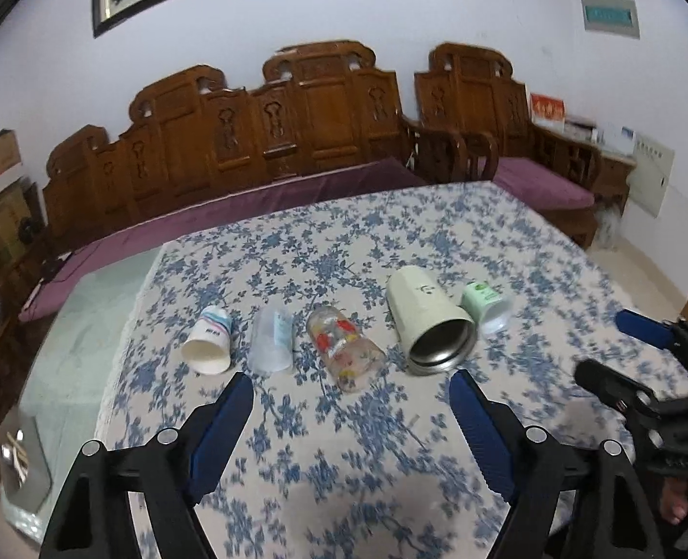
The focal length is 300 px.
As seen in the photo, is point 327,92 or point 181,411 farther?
point 327,92

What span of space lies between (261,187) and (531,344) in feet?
3.97

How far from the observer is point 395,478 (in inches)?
9.96

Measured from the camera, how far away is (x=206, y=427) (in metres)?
0.07

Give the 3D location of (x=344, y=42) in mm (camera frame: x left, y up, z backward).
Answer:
(7, 1112, -1067)

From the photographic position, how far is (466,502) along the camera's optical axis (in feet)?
0.71

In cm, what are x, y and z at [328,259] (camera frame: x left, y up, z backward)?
(3.0, 3.7, -56.3)

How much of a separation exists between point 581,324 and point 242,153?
1.39m

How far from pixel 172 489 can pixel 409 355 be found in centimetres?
29.8

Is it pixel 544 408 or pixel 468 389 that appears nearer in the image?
pixel 468 389

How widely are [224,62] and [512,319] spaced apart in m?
1.50

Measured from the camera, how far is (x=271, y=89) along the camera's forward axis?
114.0cm

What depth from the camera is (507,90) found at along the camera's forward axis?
1.23 meters

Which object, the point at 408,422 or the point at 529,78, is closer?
the point at 408,422

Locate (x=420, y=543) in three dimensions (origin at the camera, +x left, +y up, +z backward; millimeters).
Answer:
(-72, -250, -192)

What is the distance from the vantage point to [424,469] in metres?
0.26

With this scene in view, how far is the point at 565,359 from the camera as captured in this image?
1.066 feet

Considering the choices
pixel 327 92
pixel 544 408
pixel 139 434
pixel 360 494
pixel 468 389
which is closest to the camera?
pixel 468 389

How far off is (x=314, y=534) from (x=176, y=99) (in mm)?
1597

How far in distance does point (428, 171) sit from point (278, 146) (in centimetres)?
68.2

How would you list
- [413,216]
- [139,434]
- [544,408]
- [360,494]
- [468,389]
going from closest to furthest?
[468,389], [360,494], [544,408], [139,434], [413,216]

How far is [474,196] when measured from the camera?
0.74 m

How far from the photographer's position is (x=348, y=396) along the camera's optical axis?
1.111 feet
